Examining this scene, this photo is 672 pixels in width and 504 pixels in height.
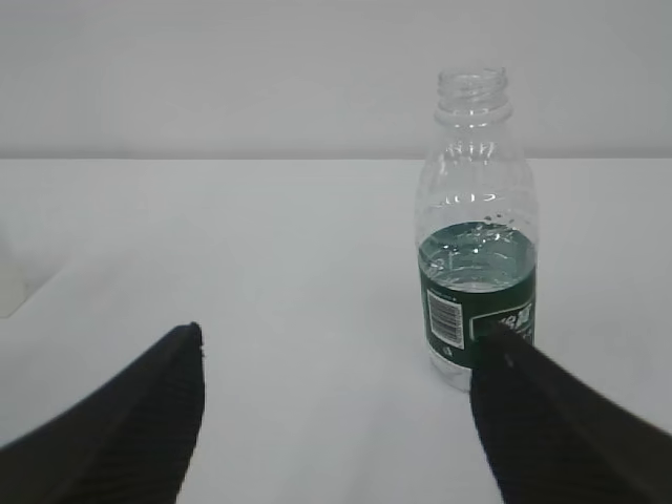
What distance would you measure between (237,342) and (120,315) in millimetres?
108

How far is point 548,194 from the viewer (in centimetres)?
45.5

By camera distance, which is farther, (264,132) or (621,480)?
(264,132)

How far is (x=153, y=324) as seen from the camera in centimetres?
38.1

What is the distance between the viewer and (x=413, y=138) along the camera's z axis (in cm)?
55.9

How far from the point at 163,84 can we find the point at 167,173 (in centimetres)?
10.3

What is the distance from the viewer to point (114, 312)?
40.1 centimetres

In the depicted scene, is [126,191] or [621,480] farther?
[126,191]

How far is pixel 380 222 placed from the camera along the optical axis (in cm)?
45.8

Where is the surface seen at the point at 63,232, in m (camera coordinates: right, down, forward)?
(-0.278, -0.001, 0.525)

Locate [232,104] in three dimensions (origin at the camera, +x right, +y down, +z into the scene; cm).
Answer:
(-12.2, -14.8, 59.4)

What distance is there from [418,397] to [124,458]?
0.235 meters

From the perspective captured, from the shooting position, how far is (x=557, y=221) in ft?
1.380

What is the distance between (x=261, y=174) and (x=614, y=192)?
1.140ft

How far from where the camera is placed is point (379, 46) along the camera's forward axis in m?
0.510

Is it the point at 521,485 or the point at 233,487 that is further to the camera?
the point at 233,487

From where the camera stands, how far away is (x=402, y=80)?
1.720 ft
